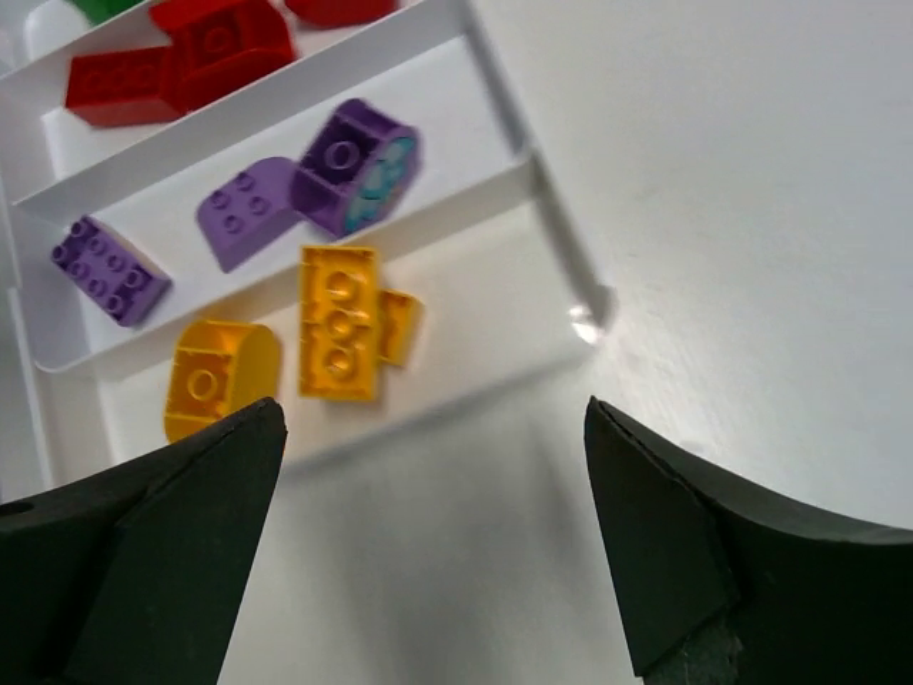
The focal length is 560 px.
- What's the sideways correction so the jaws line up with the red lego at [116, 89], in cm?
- Something like 18.4cm to the left.
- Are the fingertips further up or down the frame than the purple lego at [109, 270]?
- In the frame, the fingertips appear further down.
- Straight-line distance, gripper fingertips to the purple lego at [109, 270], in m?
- The gap is 0.234m.
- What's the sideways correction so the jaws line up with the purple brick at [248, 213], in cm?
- About 9.9cm to the left.
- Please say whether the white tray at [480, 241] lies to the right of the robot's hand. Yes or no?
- yes
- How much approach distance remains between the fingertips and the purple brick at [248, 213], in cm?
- Estimated 14.8cm.
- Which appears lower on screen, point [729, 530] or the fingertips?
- In the camera image, point [729, 530] appears lower than the fingertips.
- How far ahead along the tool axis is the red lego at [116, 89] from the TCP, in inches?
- Around 8.8in to go.
